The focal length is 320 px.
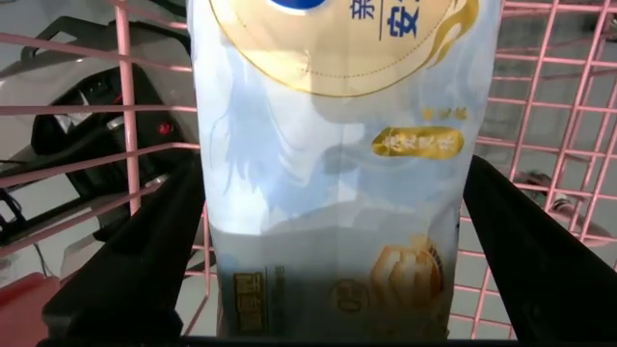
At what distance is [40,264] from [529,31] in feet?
4.773

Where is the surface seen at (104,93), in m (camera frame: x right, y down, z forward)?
(-0.392, -0.166, 0.635)

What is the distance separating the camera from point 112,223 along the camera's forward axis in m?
0.754

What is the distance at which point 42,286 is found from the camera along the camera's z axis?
0.125 meters

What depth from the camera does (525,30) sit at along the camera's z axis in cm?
61.7

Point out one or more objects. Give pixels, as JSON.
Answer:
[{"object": "pack", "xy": [336, 145]}]

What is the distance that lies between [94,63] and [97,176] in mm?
228

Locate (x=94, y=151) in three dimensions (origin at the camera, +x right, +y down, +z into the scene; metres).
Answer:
(-0.423, -0.051, 0.654)

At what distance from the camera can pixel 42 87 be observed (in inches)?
24.96

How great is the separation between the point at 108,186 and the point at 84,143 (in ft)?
0.323

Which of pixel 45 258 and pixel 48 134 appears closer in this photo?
pixel 48 134

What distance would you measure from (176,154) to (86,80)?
220 mm

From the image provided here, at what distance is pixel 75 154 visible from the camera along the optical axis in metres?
0.644

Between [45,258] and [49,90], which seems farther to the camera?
[45,258]

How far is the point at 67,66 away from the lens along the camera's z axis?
60.7 centimetres

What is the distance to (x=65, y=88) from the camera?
0.629 m

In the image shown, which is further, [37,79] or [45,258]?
[45,258]

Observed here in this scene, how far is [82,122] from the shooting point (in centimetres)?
66.0
